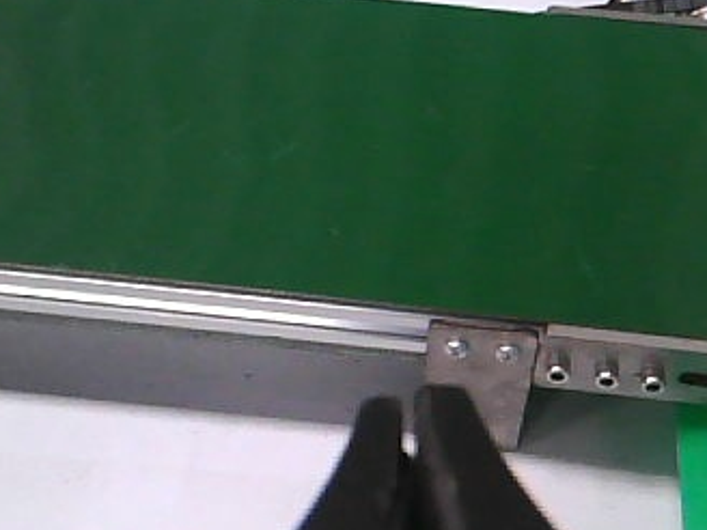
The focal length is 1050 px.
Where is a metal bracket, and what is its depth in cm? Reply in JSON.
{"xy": [488, 360], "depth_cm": 31.9}
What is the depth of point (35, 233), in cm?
32.1
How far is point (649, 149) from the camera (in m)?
0.352
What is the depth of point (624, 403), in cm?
36.8
